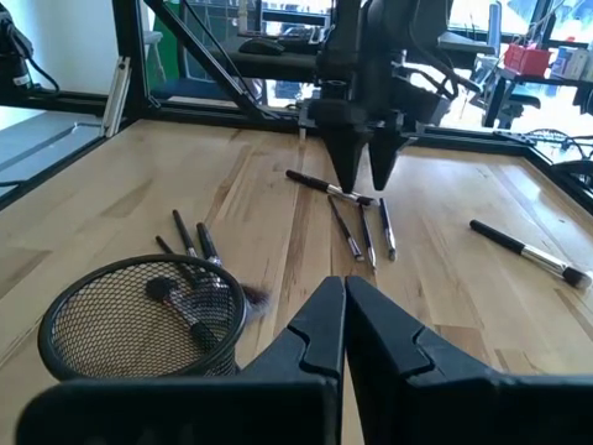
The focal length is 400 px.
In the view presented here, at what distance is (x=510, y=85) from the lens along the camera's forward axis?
2353mm

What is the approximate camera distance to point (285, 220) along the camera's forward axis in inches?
18.29

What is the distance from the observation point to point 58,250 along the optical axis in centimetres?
38.6

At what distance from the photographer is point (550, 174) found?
648 millimetres

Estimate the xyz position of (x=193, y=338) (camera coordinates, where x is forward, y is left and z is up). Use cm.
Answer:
(29.1, 7.4, -8.4)

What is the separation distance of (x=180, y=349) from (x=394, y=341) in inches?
9.65

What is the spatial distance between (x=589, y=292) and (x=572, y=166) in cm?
33.0

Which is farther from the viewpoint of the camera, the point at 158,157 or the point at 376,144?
the point at 158,157

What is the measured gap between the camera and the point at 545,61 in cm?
206.9

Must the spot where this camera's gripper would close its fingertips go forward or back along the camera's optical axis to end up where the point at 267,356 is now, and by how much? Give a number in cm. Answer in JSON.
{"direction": "back", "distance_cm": 4.5}

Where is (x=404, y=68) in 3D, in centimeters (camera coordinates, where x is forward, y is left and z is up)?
(42.6, -11.7, 16.6)

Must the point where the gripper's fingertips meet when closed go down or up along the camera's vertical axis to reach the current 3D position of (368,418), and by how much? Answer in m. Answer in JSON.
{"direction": "down", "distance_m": 0.020}

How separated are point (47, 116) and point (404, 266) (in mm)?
742

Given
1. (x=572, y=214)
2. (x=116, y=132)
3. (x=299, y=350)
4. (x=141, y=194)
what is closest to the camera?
(x=299, y=350)

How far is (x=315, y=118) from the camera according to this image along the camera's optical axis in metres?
0.409

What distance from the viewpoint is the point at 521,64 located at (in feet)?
6.847

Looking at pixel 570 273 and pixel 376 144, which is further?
pixel 376 144

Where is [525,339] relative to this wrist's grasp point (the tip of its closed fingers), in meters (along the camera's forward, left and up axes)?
(0.213, -0.176, -0.078)

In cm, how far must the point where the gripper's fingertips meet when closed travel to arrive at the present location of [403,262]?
31.5

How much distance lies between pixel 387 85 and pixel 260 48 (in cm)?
80.2

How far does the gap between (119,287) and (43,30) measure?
361.2cm

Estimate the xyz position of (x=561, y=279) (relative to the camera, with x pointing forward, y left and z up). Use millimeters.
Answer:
(398, -272, -59)

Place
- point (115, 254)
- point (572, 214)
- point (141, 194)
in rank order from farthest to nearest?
point (572, 214), point (141, 194), point (115, 254)

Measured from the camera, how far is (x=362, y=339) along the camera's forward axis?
8.0cm

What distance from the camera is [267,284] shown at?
363 millimetres

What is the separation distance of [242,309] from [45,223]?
1.100 ft

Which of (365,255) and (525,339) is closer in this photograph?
(525,339)
